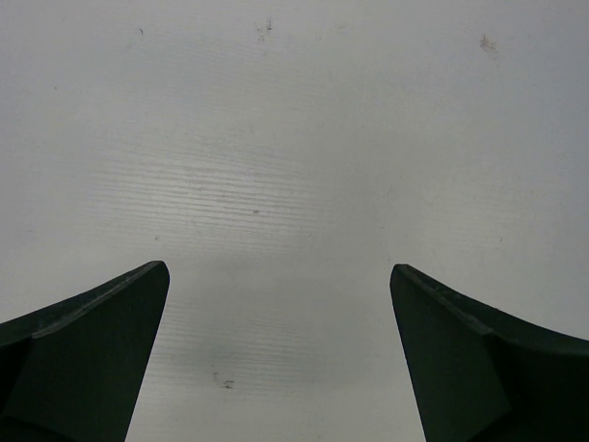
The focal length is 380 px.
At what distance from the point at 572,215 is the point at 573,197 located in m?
0.02

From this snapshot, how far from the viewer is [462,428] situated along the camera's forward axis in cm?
8.8

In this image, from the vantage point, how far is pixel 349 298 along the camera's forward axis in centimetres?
29.5

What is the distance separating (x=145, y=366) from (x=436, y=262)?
24.8 centimetres

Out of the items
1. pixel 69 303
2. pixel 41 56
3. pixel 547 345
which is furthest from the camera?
pixel 41 56

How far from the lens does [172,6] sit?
0.926 feet

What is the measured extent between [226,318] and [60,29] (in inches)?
9.42

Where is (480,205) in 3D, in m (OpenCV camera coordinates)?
(0.159, -0.014, 0.321)

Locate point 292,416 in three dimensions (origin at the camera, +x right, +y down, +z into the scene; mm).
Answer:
(-1, 148, 281)

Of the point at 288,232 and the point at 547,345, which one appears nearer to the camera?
the point at 547,345

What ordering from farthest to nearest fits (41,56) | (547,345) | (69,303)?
(41,56), (69,303), (547,345)

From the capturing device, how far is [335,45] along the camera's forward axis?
0.999 feet

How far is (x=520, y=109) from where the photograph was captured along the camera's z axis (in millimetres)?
333

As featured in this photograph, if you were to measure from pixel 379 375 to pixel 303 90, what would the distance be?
0.766ft

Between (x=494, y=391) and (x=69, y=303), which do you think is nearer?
(x=494, y=391)

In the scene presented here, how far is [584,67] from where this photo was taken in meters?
0.35

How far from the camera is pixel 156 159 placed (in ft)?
0.90

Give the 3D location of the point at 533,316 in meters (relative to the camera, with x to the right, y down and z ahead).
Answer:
(0.208, 0.083, 0.324)

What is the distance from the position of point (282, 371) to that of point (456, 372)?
211 mm

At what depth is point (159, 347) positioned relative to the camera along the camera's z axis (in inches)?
10.52

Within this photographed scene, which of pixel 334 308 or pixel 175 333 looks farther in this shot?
pixel 334 308

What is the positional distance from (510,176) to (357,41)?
0.17 m

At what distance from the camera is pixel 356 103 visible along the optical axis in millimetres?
305
